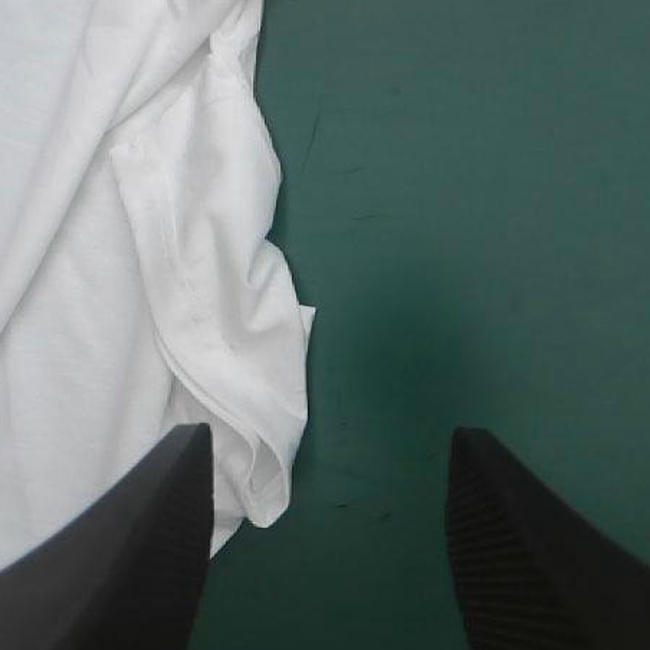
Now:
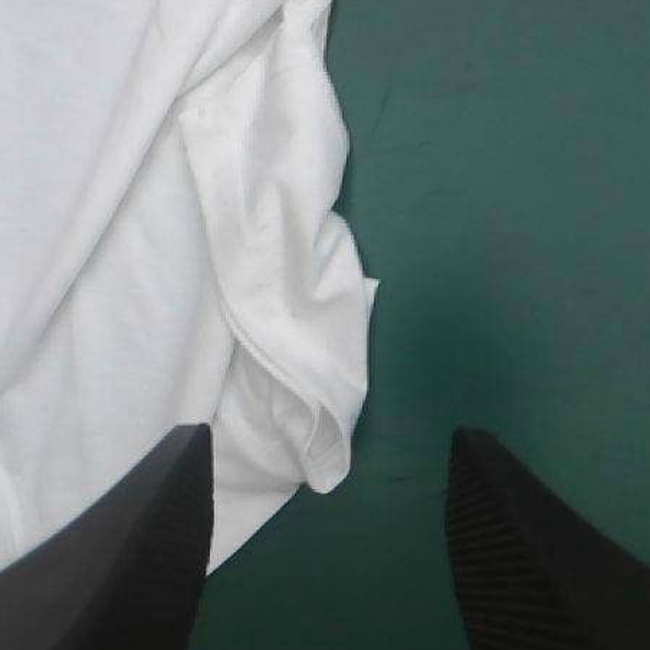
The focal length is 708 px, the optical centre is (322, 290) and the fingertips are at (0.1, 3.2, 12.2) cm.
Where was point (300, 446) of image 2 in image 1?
[240, 480]
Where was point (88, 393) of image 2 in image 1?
[25, 437]
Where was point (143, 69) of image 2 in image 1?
[72, 104]
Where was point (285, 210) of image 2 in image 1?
[218, 243]
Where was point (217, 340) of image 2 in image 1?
[155, 376]
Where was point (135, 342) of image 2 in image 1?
[72, 382]
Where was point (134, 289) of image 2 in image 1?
[69, 328]
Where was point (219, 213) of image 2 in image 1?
[152, 248]
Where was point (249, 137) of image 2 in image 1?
[181, 170]
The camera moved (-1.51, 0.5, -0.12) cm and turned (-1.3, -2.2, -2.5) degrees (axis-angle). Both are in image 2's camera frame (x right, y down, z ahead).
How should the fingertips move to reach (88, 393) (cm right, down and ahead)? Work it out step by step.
Same point in image 1: (25, 437)
Lens distortion: small
Without the rotation = (25, 437) rotated by (1.3, 2.2, 2.5) degrees = (52, 406)
Disparity in x = 52 − 88 = -36 px
Pixels from centre = 52 − 322 = -270 px
Depth = (focal length × move right − pixels from centre × move ahead) / disparity = (708 × (-1.51) − (-270) × (-0.12)) / (-36) = (-1069.08 − 32.4) / (-36) = -1101.48 / (-36) = 30.6 cm
Right of the camera = (x − centre x) × depth / focal length = (88 − 322) × 30.6 / 708 = -10.1 cm
Down from the camera = (y − centre y) × depth / focal length = (393 − 290) × 30.6 / 708 = 4.5 cm
Offset = (right, down, depth) − fingertips = (-10.1, 4.5, 30.6) − (0.1, 3.2, 12.2) = (-10.2, 1.3, 18.4) cm
Between the fingers? no
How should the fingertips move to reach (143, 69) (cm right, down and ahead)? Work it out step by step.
Same point in image 1: (72, 104)
Lens distortion: small
Without the rotation = (72, 104) rotated by (1.3, 2.2, 2.5) degrees = (109, 79)
Disparity in x = 109 − 143 = -34 px
Pixels from centre = 109 − 322 = -213 px
Depth = (focal length × move right − pixels from centre × move ahead) / disparity = (708 × (-1.51) − (-213) × (-0.12)) / (-34) = (-1069.08 − 25.56) / (-34) = -1094.64 / (-34) = 32.2 cm
Right of the camera = (x − centre x) × depth / focal length = (143 − 322) × 32.2 / 708 = -8.1 cm
Down from the camera = (y − centre y) × depth / focal length = (69 − 290) × 32.2 / 708 = -10.1 cm
Offset = (right, down, depth) − fingertips = (-8.1, -10.1, 32.2) − (0.1, 3.2, 12.2) = (-8.2, -13.3, 20.0) cm
Between the fingers? no
